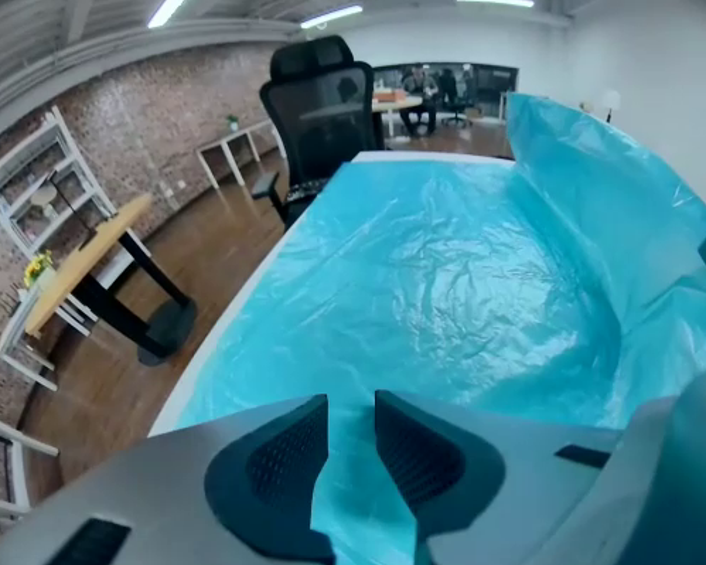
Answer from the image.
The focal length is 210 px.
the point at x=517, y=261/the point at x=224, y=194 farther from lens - The point at x=224, y=194
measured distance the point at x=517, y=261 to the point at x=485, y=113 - 592cm
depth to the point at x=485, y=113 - 366cm
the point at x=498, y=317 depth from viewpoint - 13cm
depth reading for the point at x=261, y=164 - 335cm
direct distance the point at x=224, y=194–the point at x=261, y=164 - 108cm
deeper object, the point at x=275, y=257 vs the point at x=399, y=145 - The point at x=399, y=145
